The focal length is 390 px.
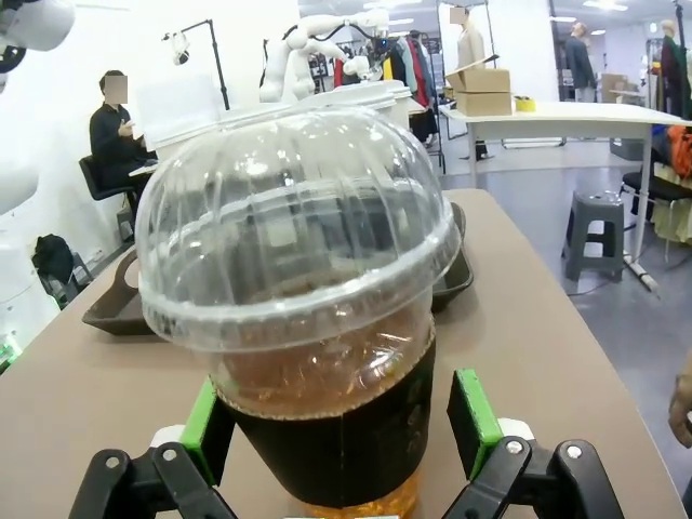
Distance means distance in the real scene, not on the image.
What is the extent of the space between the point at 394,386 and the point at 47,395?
357mm

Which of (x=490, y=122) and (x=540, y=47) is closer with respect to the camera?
(x=490, y=122)

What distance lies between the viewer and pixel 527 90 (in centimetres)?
446.5

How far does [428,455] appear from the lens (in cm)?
19.5

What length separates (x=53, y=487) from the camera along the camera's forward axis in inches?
7.36

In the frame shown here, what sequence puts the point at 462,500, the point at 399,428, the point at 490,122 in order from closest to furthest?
the point at 462,500 → the point at 399,428 → the point at 490,122

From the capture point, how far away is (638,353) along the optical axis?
4.156 feet

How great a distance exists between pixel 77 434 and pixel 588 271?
222.0cm

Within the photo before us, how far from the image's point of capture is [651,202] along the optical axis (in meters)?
2.113

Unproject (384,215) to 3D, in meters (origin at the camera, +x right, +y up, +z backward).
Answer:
(0.008, 0.011, -0.082)

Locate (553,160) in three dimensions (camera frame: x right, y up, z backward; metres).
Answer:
(2.318, 1.231, -3.888)

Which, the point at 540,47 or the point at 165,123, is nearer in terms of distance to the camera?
the point at 165,123

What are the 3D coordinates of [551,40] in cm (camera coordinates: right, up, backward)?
(280.0, 313.6, -419.8)

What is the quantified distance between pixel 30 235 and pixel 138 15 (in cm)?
252.9

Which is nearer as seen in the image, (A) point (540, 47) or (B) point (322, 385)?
(B) point (322, 385)

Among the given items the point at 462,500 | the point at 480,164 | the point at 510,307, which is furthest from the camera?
the point at 480,164

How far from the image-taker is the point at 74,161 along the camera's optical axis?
2.590m

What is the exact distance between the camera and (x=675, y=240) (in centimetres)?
190.7

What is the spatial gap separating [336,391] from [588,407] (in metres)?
0.187

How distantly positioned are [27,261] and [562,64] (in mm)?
5981

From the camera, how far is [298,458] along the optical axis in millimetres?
107

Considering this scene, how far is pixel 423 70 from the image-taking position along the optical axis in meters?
3.589

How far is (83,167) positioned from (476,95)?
2.619 m
